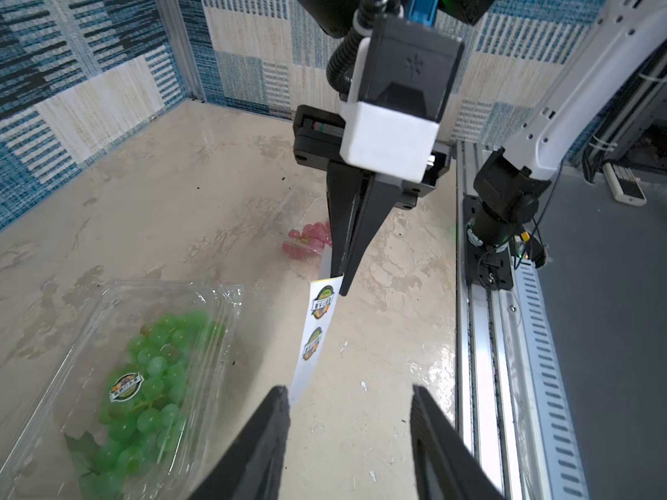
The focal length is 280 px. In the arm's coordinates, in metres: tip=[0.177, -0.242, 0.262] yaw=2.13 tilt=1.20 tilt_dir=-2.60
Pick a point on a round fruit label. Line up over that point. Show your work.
Round fruit label: pixel (127, 386)
Spot straight below the gripper: (343, 472)
Offset right in the picture ~ -0.207 m
Offset up in the picture ~ 0.056 m
Picture right, in the arm's axes = (cos(yaw), sin(yaw)) = (cos(2.13), sin(2.13)) = (-0.531, 0.848)
Picture up, in the arm's axes = (-sin(yaw), cos(yaw)) = (-0.848, -0.531)
Move = offset right * picture right + offset up * picture up = -0.207 * (-0.531, 0.848) + 0.056 * (-0.848, -0.531) = (0.062, -0.205) m
Goal = tip + move = (0.177, -0.242) + (0.062, -0.205) = (0.239, -0.447) m
Length of the move = sqrt(0.062**2 + (-0.205)**2) = 0.214 m
Lined up before moving (within 0.02 m)? 0.214 >= 0.02, so no
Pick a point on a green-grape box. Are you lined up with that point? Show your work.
Green-grape box: pixel (116, 434)
Spot straight below the gripper: (343, 472)
Offset right in the picture ~ -0.204 m
Offset up in the picture ~ 0.021 m
Picture right, in the arm's axes = (cos(yaw), sin(yaw)) = (cos(2.13), sin(2.13)) = (-0.531, 0.848)
Picture up, in the arm's axes = (-sin(yaw), cos(yaw)) = (-0.848, -0.531)
Move = offset right * picture right + offset up * picture up = -0.204 * (-0.531, 0.848) + 0.021 * (-0.848, -0.531) = (0.091, -0.184) m
Goal = tip + move = (0.177, -0.242) + (0.091, -0.184) = (0.268, -0.426) m
Length of the move = sqrt(0.091**2 + (-0.184)**2) = 0.205 m
Lined up (within 0.02 m)? 0.205 >= 0.02, so no
